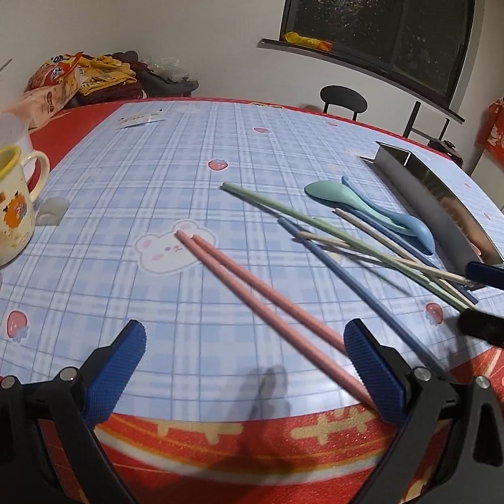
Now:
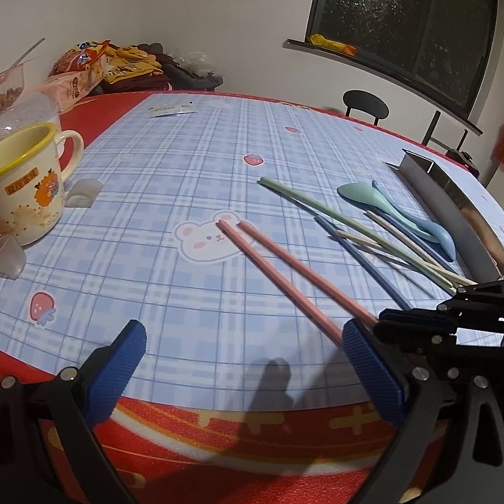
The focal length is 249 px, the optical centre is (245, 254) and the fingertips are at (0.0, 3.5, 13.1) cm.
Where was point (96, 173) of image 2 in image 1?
[65, 190]
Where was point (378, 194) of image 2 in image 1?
[348, 190]
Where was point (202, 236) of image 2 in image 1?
[160, 247]
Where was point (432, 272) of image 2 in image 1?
[407, 268]
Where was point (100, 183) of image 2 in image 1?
[67, 201]
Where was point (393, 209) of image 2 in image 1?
[364, 204]
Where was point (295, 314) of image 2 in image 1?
[252, 323]
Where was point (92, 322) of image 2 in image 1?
[60, 338]
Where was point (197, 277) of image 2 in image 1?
[154, 290]
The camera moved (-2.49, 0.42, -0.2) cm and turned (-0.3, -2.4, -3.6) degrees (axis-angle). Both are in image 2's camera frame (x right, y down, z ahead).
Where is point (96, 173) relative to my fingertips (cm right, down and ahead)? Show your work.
Match in image 1: (65, 190)
Lens distortion: too large to triangulate
Depth by eye ≈ 24.1 cm
Right of the camera ≈ -17.4 cm
Down from the camera ≈ -9.4 cm
From the fingertips = (right, down, depth) - fingertips = (-17.4, -9.4, 24.1) - (0.0, 3.5, 13.1) = (-17.4, -12.9, 11.0) cm
Is that point where the fingertips would close? no
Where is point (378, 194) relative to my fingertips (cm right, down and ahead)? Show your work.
Match in image 1: (348, 190)
Lens distortion: too large to triangulate
Depth by eye ≈ 25.5 cm
Right of the camera ≈ 15.6 cm
Down from the camera ≈ -7.0 cm
From the fingertips = (right, down, depth) - fingertips = (15.6, -7.0, 25.5) - (0.0, 3.5, 13.1) = (15.6, -10.5, 12.4) cm
Is that point where the fingertips would close? no
